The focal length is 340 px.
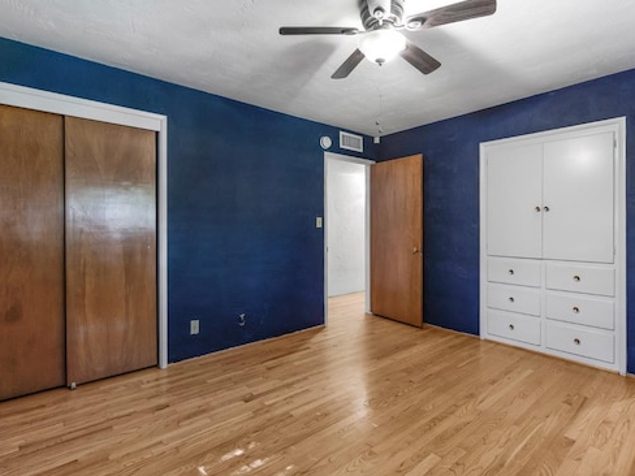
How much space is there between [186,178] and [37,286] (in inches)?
52.9

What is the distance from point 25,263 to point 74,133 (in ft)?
3.24

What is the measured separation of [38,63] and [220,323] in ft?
8.08

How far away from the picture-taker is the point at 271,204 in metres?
3.66

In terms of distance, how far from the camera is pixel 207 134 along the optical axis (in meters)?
3.16

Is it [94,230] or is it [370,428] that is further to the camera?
[94,230]

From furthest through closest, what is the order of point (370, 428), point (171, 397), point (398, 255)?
point (398, 255) → point (171, 397) → point (370, 428)

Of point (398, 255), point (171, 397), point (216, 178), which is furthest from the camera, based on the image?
point (398, 255)

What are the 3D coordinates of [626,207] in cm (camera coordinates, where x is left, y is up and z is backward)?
(-249, 25, -276)

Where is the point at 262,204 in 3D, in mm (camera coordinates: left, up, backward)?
(579, 354, -3583)

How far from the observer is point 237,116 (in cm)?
334

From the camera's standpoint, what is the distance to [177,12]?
1943 millimetres

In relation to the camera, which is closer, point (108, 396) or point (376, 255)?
point (108, 396)

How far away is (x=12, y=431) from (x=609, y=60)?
4.71 meters

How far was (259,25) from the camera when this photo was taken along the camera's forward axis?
6.76 ft

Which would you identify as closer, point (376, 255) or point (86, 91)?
point (86, 91)

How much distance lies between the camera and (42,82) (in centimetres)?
236

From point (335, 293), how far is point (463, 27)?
4.60m

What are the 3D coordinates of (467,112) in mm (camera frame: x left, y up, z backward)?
(-1646, 1379, -3702)

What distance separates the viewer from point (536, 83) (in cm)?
295

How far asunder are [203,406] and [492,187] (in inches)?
131

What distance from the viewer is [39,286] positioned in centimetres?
243

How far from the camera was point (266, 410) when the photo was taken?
7.50 feet
